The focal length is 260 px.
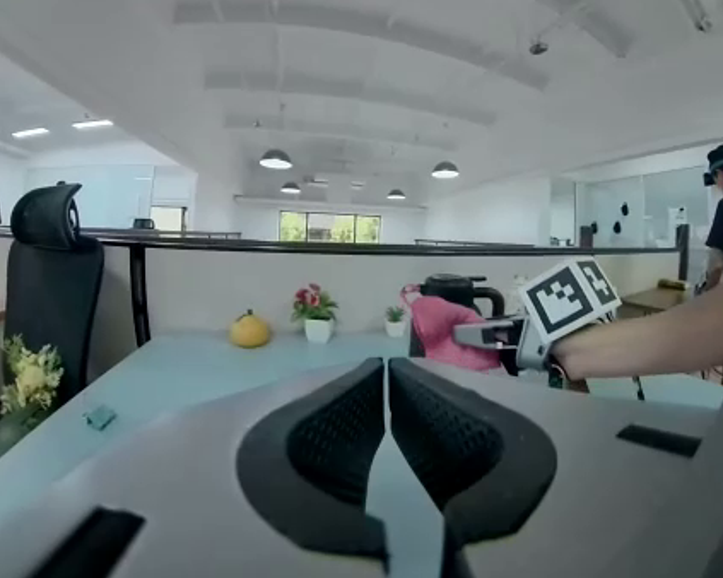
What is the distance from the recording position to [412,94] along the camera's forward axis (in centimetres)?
364.4

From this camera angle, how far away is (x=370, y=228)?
21.043 feet

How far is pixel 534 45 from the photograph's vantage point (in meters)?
1.384

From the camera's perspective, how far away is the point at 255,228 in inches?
236.97

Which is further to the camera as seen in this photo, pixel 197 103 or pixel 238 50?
pixel 197 103

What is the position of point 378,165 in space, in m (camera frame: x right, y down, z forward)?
(0.414, -3.146, 6.057)

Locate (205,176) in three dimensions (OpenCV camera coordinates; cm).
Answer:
(-302.0, -200.3, 424.6)

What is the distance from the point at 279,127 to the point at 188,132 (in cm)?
182.6

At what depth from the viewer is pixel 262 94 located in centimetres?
347.0

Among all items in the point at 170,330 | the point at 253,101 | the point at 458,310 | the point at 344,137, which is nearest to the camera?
the point at 458,310

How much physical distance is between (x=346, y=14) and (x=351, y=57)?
0.770 meters

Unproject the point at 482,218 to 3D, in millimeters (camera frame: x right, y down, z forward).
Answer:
(2577, -1439, 4971)

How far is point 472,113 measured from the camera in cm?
396.4

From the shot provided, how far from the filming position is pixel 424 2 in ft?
5.532

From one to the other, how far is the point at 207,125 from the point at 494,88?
5.001 meters

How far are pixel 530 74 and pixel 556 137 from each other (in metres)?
1.109

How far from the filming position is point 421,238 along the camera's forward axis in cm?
654.6

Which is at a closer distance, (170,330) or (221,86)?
(170,330)

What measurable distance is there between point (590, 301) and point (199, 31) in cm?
435.5

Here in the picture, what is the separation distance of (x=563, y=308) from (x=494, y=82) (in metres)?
4.603

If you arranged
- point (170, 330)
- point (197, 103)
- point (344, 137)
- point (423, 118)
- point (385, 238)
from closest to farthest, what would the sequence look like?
point (170, 330), point (197, 103), point (423, 118), point (344, 137), point (385, 238)

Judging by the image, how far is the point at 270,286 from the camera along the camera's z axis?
721 mm

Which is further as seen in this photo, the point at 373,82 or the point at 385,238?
the point at 385,238
